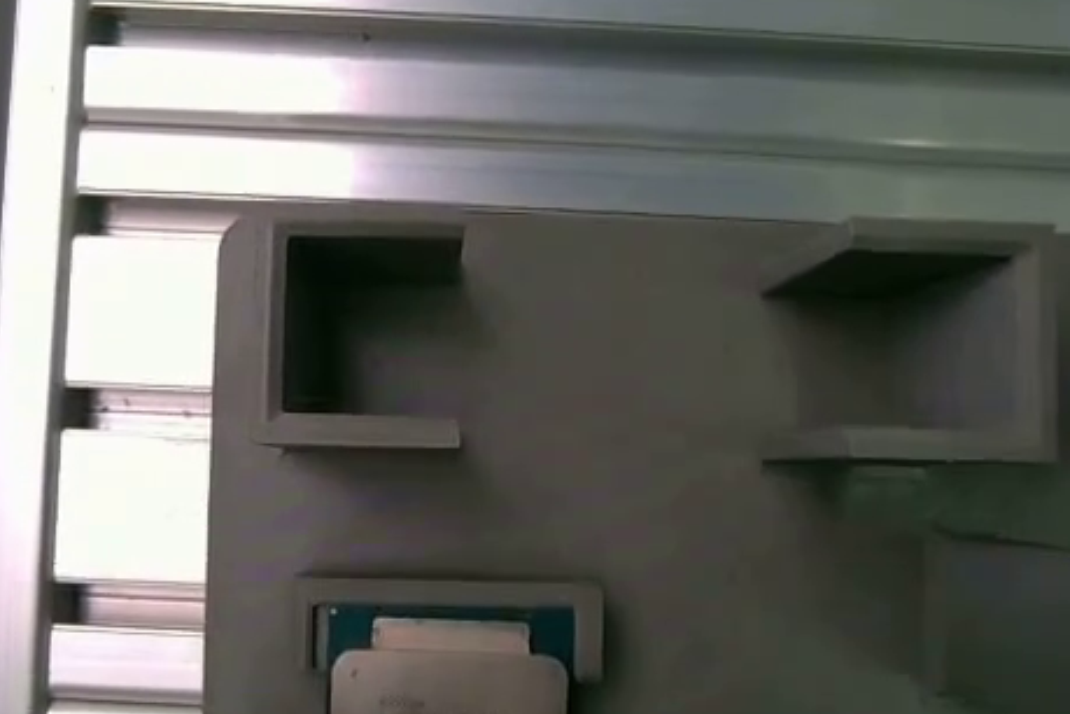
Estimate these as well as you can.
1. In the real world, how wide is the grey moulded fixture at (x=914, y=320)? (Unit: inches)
1.9 in
